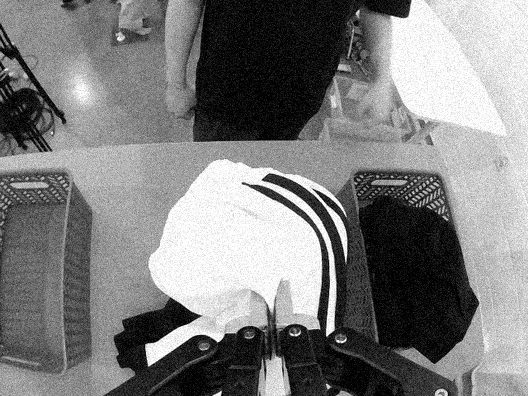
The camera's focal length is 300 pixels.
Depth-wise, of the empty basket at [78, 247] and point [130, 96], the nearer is the empty basket at [78, 247].
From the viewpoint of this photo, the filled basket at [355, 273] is 454 mm away.
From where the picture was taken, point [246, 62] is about 563 mm away.
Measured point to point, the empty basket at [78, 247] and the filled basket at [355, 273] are 441 mm apart.
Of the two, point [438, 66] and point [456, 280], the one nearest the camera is point [456, 280].
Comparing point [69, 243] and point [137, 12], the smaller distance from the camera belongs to point [69, 243].
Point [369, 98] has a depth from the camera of 590 mm.
